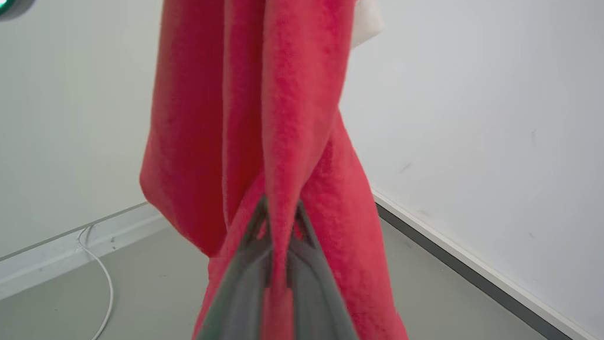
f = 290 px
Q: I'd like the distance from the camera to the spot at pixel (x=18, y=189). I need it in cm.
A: 46.1 cm
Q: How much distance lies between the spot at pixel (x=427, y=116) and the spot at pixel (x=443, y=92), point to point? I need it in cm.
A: 6.6 cm
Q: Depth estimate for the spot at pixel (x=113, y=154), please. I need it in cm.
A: 53.1 cm
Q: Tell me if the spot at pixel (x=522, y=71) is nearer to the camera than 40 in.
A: Yes
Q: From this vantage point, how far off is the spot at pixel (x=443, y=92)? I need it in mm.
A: 633 mm
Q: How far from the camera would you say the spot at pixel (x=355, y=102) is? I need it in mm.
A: 862 mm
